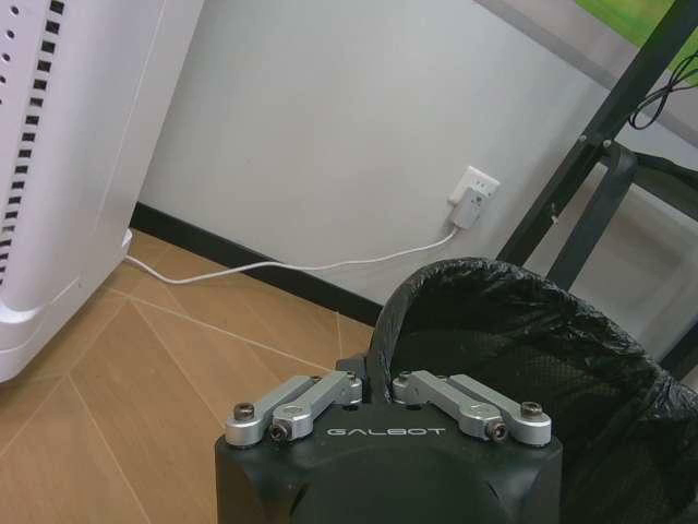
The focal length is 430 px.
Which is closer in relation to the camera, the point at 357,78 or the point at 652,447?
the point at 652,447

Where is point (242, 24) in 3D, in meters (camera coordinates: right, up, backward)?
(-0.195, 0.438, -0.773)

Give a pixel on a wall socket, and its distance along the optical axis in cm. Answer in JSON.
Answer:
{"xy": [477, 180], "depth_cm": 91.6}

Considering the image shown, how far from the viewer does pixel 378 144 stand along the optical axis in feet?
2.885

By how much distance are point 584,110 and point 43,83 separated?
0.922 m

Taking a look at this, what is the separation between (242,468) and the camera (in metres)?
0.118

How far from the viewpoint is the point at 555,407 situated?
286mm

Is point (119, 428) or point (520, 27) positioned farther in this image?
point (520, 27)

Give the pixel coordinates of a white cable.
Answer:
(272, 263)

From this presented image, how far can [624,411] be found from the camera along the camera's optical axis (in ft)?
0.885

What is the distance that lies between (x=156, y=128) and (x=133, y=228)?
40.4 cm

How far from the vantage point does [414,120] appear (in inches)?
34.03

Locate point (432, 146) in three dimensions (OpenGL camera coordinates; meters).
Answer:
(0.169, 0.248, -0.888)

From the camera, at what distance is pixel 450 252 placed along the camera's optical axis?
0.989 m

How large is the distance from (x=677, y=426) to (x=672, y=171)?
1.796 ft

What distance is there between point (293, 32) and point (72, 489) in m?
0.764

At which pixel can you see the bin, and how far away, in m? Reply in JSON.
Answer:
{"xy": [522, 349], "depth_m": 0.287}

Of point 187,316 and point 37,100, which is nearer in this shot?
point 37,100

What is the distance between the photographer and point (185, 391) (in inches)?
23.89

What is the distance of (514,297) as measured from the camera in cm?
27.1
